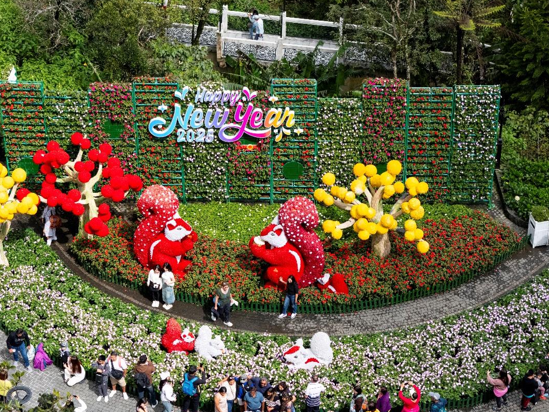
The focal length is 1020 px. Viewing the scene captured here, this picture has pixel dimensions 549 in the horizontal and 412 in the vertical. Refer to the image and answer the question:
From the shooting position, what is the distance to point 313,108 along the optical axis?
30.4 meters

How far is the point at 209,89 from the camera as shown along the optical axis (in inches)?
1190

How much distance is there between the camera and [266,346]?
2549cm

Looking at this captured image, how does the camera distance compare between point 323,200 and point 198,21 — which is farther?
point 198,21

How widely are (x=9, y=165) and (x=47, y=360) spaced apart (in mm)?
8157

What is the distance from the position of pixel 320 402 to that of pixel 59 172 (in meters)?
11.7

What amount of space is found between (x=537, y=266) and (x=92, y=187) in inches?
510

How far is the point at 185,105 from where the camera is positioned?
99.8ft

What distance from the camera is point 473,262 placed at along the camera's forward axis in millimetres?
28390

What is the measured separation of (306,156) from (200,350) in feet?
26.5

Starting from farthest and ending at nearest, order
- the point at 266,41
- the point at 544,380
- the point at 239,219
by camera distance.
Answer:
the point at 266,41, the point at 239,219, the point at 544,380

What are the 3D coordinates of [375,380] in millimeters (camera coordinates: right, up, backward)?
(2436, -4188, -24512)

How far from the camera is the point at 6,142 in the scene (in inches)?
1217

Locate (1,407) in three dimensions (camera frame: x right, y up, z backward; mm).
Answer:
(-5238, -3852, -19595)

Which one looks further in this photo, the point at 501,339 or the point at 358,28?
the point at 358,28

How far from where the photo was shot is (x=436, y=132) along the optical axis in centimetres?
3064

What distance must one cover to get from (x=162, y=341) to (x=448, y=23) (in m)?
15.9

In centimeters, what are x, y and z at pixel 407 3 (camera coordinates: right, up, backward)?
(456, 694, -3499)

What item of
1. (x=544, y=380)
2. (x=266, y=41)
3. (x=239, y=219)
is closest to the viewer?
(x=544, y=380)

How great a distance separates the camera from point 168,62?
34.5m

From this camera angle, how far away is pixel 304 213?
26.6 metres

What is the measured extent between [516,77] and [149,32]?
12.4 m

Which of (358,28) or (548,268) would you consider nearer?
(548,268)
